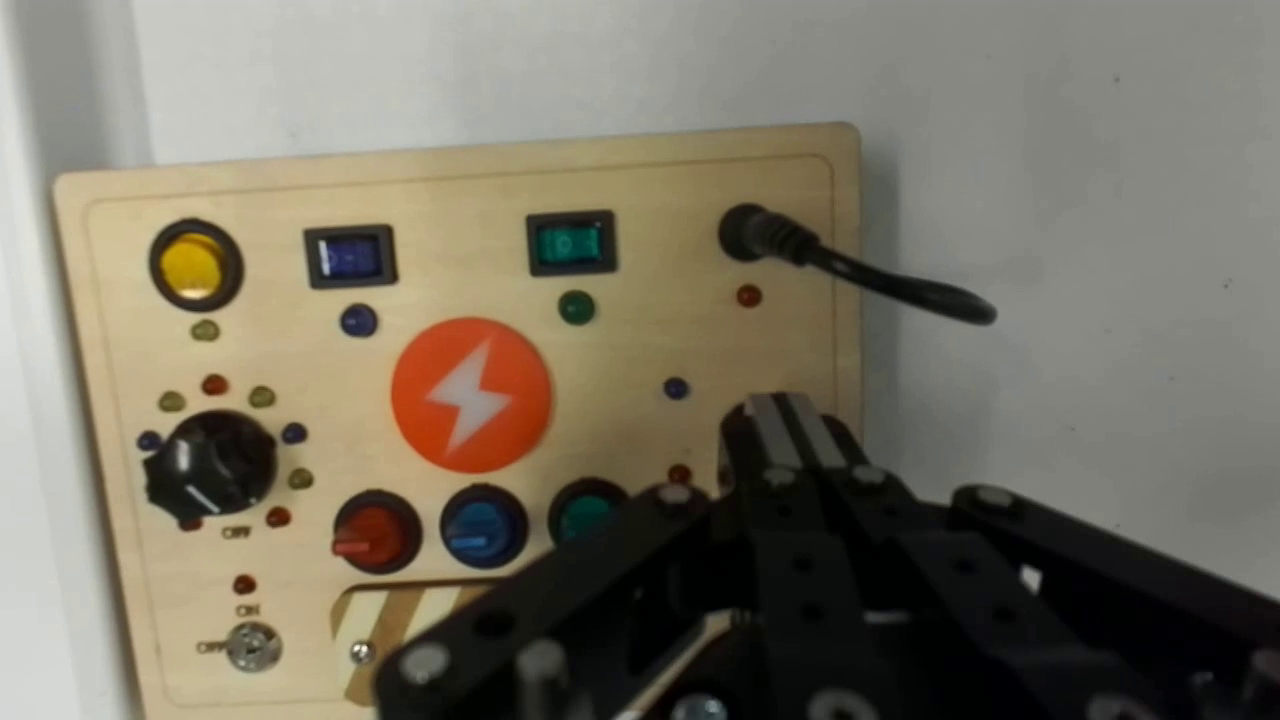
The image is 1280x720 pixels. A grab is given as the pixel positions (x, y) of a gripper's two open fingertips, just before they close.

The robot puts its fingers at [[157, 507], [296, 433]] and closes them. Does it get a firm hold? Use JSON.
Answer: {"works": true}

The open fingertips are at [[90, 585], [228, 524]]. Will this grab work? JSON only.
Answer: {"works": false, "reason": "finger_hits_object"}

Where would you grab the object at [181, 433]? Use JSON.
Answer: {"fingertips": [[131, 501], [319, 438]]}

